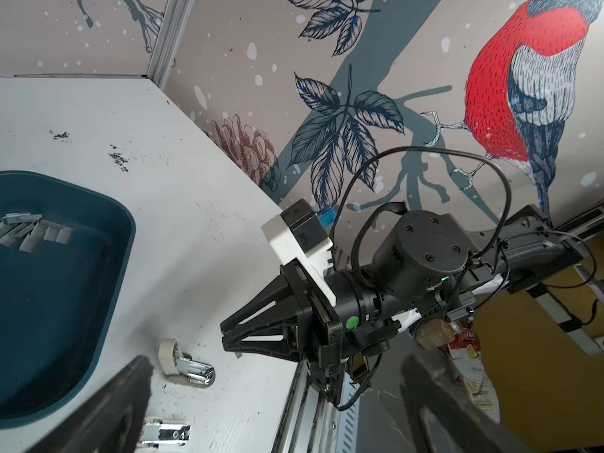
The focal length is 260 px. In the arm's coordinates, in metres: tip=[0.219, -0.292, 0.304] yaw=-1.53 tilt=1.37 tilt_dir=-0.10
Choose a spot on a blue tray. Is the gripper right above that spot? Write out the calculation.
Blue tray: at (14, 312)
Going straight down, the gripper lands: below the image
Error right in the image ~ -0.152 m
Error up in the image ~ 0.115 m
Image right, in the arm's axes = (cos(yaw), sin(yaw)) = (cos(-1.53), sin(-1.53)) = (0.041, -0.999)
Image up, in the arm's axes = (-sin(yaw), cos(yaw)) = (0.999, 0.041)
Move = error right * image right + error up * image up = -0.152 * (0.041, -0.999) + 0.115 * (0.999, 0.041) = (0.109, 0.157) m
New position = tip + move = (0.219, -0.292) + (0.109, 0.157) = (0.328, -0.135) m
Distance to move = sqrt(0.109**2 + 0.157**2) = 0.191 m
Lined up (within 0.02 m)? 0.191 >= 0.02, so no
